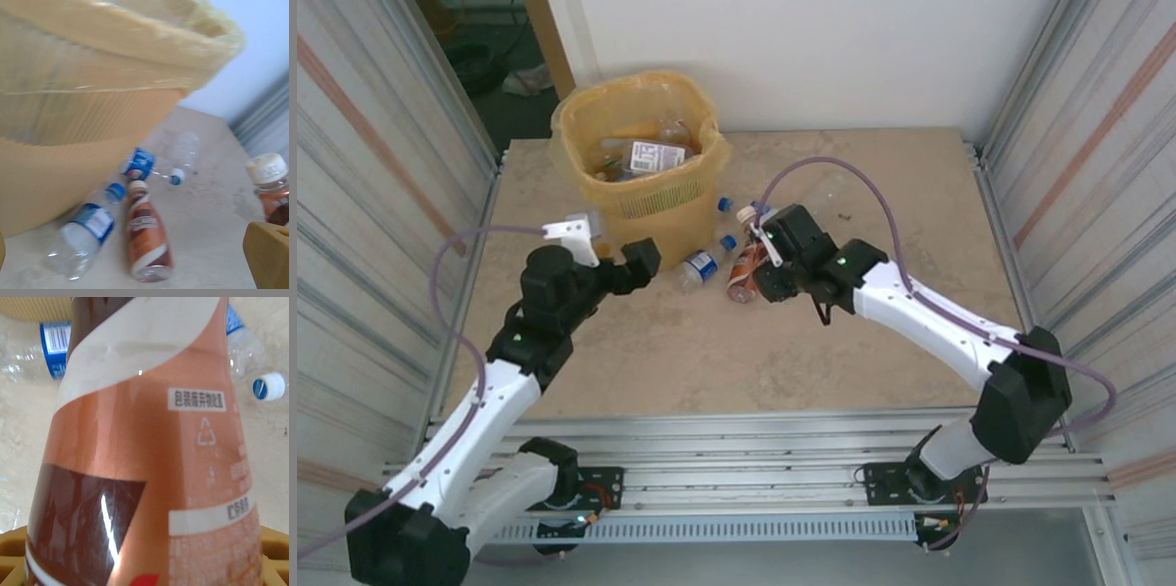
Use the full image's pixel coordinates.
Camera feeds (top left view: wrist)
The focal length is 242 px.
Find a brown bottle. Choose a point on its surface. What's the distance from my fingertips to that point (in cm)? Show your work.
Where the fingertips would meet: pixel (121, 234), depth ≈ 9.4 cm
Brown bottle: pixel (146, 236), depth ≈ 33.8 cm
Ahead = object depth - fingertip depth = 33.8 - 9.4 = 24.4 cm
Right of the fingertips ≈ 3.8 cm
Down from the fingertips ≈ 9.1 cm
Distance = √(ahead² + right² + down²) = √(24.4² + 3.8² + 9.1²) = 26.3 cm
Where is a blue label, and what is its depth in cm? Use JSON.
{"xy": [95, 221], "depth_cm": 31.2}
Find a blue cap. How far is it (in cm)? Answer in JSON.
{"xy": [176, 179], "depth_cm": 48.1}
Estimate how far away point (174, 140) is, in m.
0.644
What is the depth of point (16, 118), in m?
0.143
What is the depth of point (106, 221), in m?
0.322
